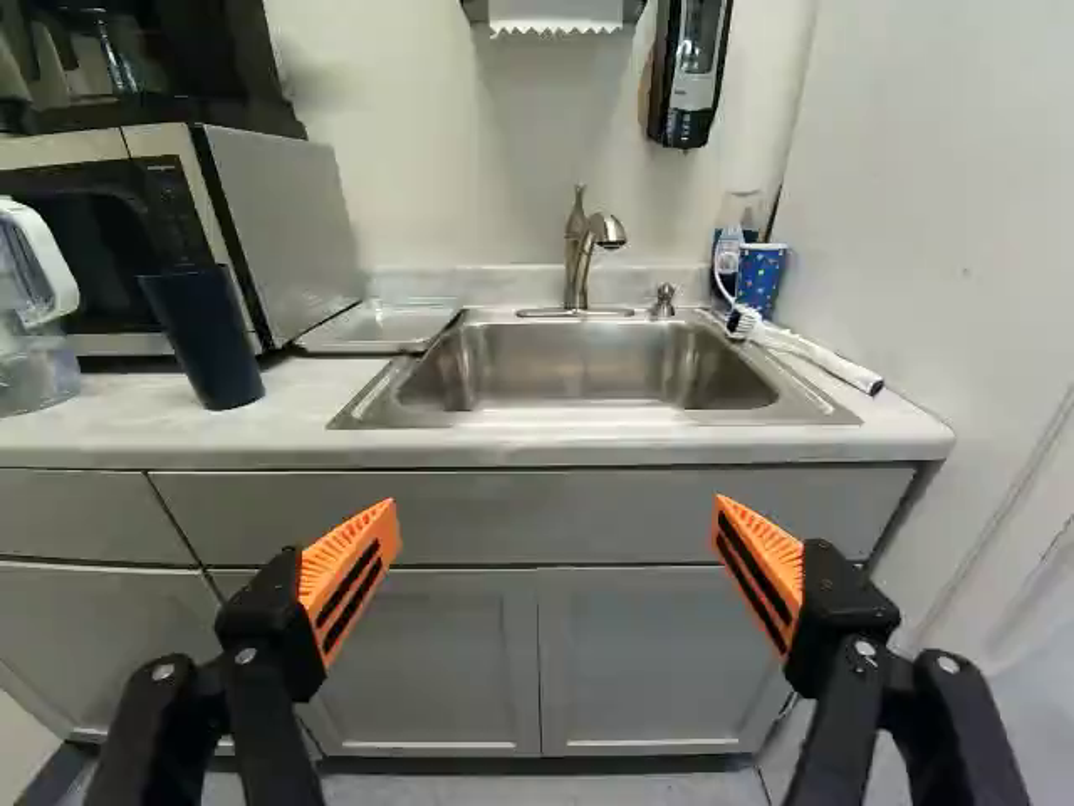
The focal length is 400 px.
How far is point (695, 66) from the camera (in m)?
0.633
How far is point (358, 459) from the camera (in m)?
0.422
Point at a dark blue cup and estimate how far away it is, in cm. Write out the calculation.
Location: (205, 338)
Opposite edges: (174, 349), (243, 315)
Apparent size = √((243 − 174)² + (349 − 315)²) = 77 px
Real size ≈ 8.0 cm
Depth = focal length × real size ÷ apparent size = 400 × 8.0 ÷ 77 = 41.6 cm
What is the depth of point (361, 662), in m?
0.561
